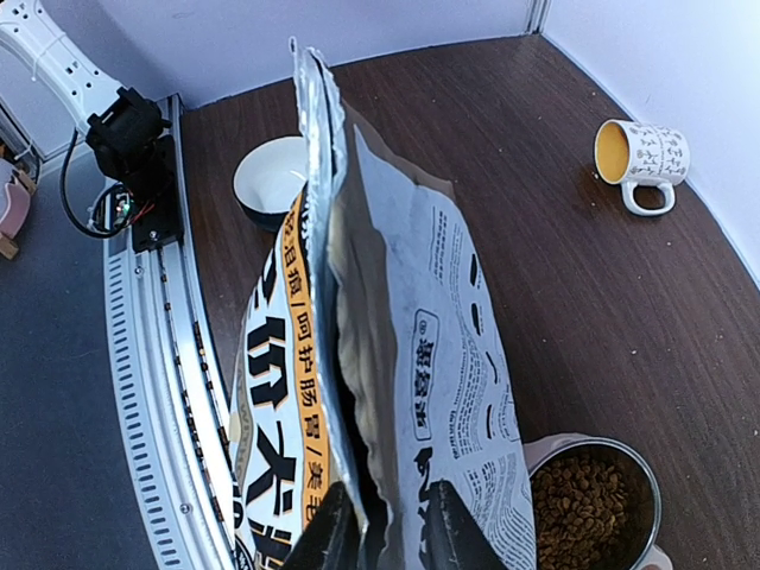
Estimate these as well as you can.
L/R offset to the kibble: 6.0 inches to the right
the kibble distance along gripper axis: 4.6 inches
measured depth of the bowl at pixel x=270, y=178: 18.1 inches
